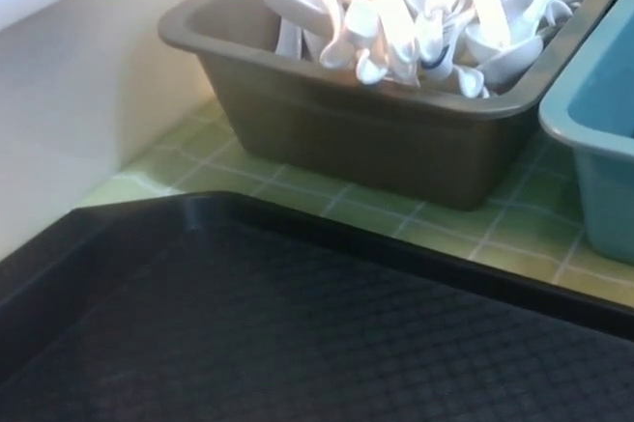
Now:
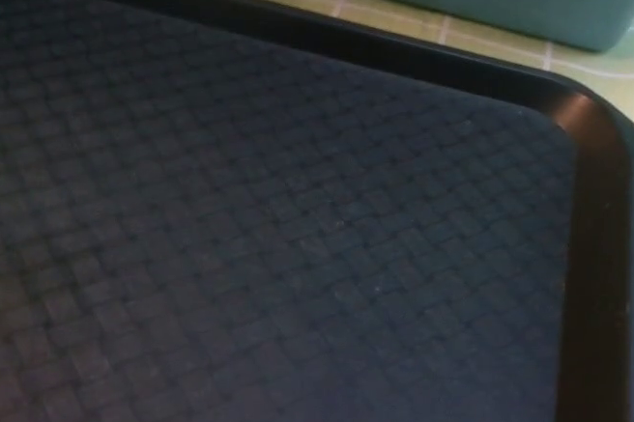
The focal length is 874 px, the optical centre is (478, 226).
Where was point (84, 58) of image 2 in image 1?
[456, 346]
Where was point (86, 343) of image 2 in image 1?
out of view
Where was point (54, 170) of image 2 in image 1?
out of view
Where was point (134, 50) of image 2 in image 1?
[492, 339]
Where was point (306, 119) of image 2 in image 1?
[624, 405]
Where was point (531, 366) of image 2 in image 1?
out of view
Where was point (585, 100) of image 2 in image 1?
out of view
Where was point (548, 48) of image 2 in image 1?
out of view
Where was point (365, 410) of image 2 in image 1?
out of view
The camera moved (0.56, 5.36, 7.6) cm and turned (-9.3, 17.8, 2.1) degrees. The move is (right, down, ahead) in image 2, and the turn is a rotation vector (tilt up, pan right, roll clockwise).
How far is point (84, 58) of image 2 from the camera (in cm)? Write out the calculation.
In image 1: (456, 346)
Lens distortion: small
Without the rotation = (456, 346) rotated by (9.3, -17.8, -2.1) degrees = (176, 211)
Shift in y = 211 − 58 = 153 px
Pixels from centre = 211 − 226 = -15 px
Depth = (focal length × move down − pixels from centre × move ahead) / shift = (874 × 5.36 − (-15) × 7.6) / 153 = (4684.64 − (-114)) / 153 = 4798.64 / 153 = 31.4 cm
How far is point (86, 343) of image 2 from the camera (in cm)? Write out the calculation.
In image 1: out of view, so can't triangulate
Depth ≈ 23.4 cm
